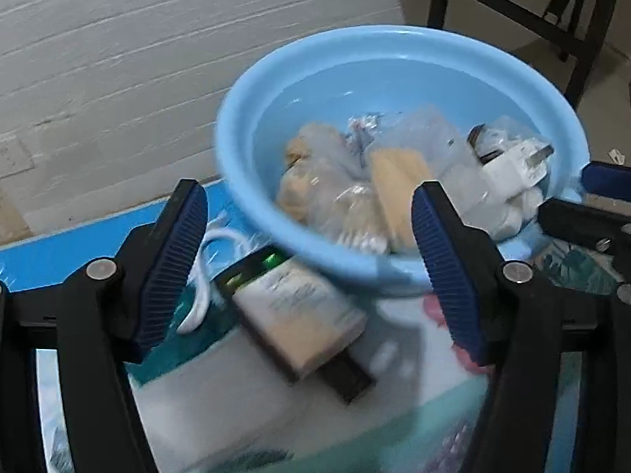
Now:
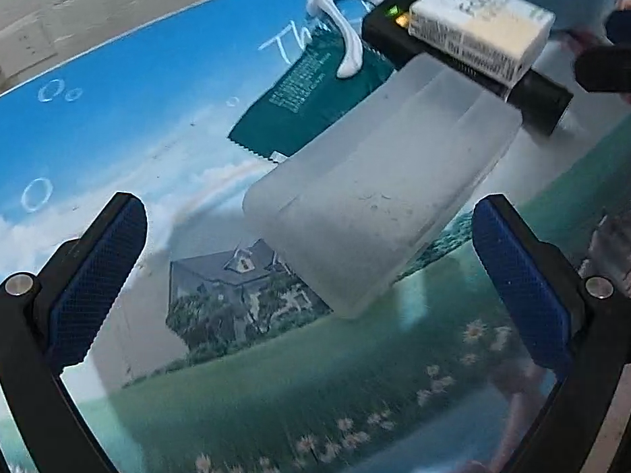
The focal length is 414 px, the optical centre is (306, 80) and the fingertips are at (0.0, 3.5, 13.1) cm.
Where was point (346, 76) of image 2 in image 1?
[184, 333]
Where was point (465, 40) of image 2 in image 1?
[267, 338]
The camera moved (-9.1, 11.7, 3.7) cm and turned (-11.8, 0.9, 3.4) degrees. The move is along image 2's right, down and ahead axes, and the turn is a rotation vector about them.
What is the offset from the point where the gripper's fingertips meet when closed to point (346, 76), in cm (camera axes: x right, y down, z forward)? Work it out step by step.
Same point in image 1: (184, 333)
Lens distortion: too large to triangulate
Depth by eye ≈ 20.7 cm
Right of the camera = (x − centre x) × depth ÷ focal length = (346 − 306) × 20.7 ÷ 414 = 2.0 cm
Down from the camera = (y − centre y) × depth ÷ focal length = (76 − 80) × 20.7 ÷ 414 = -0.2 cm
From the fingertips = (right, down, depth) − fingertips = (2.0, -0.2, 20.7) − (0.0, 3.5, 13.1) = (2.0, -3.7, 7.6) cm
Between the fingers? no
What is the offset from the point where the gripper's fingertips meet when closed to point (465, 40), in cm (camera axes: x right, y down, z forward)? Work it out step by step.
Same point in image 1: (267, 338)
Lens distortion: too large to triangulate
Depth by eye ≈ 18.4 cm
Right of the camera ≈ 7.5 cm
Down from the camera ≈ -1.9 cm
From the fingertips = (right, down, depth) − fingertips = (7.5, -1.9, 18.4) − (0.0, 3.5, 13.1) = (7.5, -5.4, 5.3) cm
Between the fingers? no
